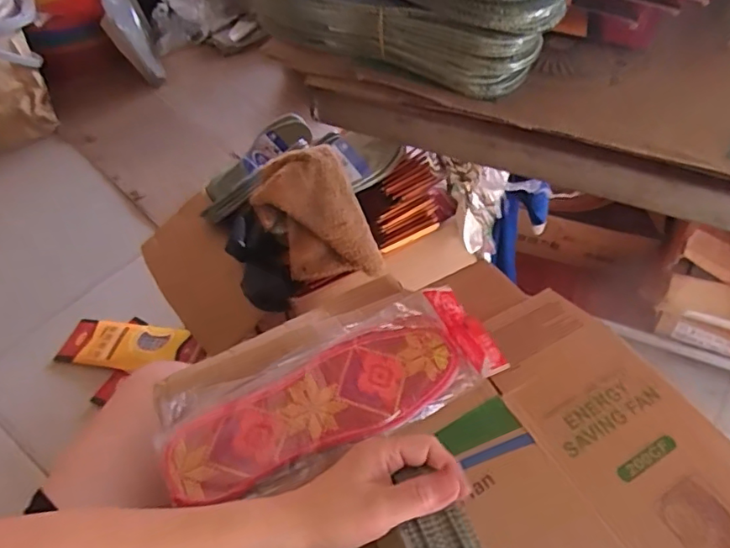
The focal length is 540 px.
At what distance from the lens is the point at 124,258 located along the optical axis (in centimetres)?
127.9

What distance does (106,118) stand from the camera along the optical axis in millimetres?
1610

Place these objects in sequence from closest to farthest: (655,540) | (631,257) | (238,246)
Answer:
(655,540)
(238,246)
(631,257)

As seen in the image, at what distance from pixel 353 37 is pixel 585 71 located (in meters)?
0.155

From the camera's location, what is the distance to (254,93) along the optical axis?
173.8cm

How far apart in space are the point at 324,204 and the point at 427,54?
1.435 feet

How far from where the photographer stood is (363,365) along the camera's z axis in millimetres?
483

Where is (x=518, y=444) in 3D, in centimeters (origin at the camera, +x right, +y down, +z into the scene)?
(13.3, 14.7, 47.1)

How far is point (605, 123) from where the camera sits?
30.9 cm

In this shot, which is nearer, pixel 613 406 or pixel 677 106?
pixel 677 106

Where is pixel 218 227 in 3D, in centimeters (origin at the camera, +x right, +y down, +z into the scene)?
(-23.3, -7.5, 87.0)

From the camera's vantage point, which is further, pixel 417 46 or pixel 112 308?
pixel 112 308

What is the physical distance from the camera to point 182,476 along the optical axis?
1.377 feet

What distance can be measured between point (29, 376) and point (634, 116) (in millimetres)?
1114

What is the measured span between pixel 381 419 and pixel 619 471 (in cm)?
20.4

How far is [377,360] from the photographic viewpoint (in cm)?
48.7

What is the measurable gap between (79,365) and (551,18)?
1.052 metres

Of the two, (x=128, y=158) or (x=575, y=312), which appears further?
(x=128, y=158)

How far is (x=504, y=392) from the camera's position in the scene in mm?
502

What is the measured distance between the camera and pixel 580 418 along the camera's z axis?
19.15 inches

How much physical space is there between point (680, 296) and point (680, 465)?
0.487 metres

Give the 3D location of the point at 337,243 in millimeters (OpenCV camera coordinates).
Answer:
(-39, -43, 761)

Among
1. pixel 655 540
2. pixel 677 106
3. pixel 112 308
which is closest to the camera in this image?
pixel 677 106
